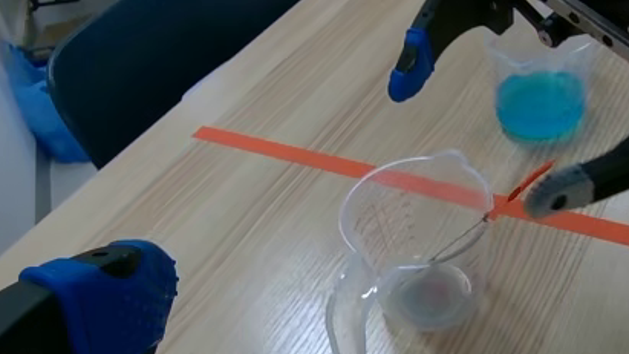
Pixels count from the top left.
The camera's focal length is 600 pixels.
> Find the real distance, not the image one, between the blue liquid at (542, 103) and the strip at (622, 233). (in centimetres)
12.8
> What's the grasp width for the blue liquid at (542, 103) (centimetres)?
7.1
